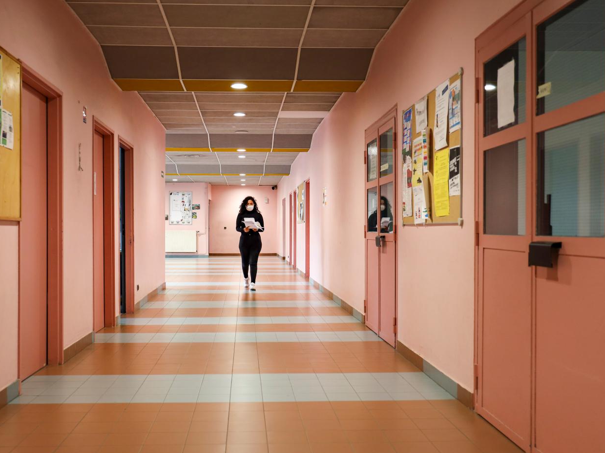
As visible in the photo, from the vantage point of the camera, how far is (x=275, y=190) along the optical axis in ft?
77.2

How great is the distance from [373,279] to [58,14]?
388cm

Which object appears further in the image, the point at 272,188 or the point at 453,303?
the point at 272,188

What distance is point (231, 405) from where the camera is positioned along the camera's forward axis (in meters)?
3.41

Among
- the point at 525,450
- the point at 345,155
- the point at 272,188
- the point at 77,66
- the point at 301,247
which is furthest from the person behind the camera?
the point at 272,188

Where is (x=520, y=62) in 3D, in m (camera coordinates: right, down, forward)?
(1.11, -0.84, 2.80)

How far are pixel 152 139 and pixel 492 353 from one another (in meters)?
6.87

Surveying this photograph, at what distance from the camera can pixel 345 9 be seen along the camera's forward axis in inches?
186

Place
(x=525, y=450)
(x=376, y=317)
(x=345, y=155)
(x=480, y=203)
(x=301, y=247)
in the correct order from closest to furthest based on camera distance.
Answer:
(x=525, y=450), (x=480, y=203), (x=376, y=317), (x=345, y=155), (x=301, y=247)

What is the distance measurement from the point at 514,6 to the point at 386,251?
2896 millimetres

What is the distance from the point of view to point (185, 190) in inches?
858

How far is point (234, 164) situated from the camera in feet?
51.7

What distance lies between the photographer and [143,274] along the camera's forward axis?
784 centimetres

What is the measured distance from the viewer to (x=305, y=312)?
23.9 ft

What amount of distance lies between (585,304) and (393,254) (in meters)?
2.89

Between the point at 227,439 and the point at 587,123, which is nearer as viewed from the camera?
the point at 587,123

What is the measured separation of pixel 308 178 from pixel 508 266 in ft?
29.1

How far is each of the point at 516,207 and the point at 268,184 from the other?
65.5 ft

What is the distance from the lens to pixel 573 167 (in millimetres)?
2344

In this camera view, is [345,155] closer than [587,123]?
No

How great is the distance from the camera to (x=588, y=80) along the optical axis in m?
2.24

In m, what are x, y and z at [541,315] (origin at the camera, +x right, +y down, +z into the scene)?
(1.11, 0.41, 2.58)

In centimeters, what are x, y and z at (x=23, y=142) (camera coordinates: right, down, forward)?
(-200, -60, 388)
